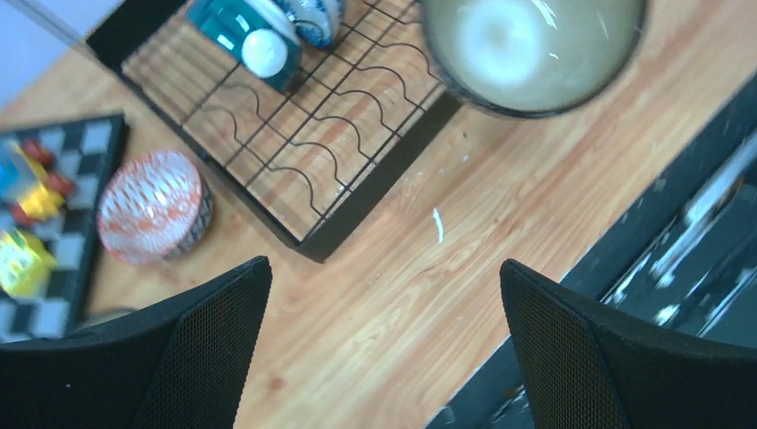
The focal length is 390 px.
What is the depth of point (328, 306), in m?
0.362
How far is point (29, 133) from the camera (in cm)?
49.6
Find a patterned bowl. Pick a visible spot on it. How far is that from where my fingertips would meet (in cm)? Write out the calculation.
Where the fingertips would meet: pixel (383, 266), depth ≈ 14.9 cm
Patterned bowl: pixel (156, 201), depth ≈ 41.4 cm
Forward = object depth − fingertip depth = 41.4 − 14.9 = 26.5 cm
Right of the fingertips ≈ -24.7 cm
Down from the fingertips ≈ -3.7 cm
Total distance = √(forward² + right² + down²) = √(26.5² + (-24.7)² + (-3.7)²) = 36.4 cm
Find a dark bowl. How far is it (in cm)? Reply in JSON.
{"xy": [437, 37], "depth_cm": 20.6}
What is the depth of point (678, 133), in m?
0.337
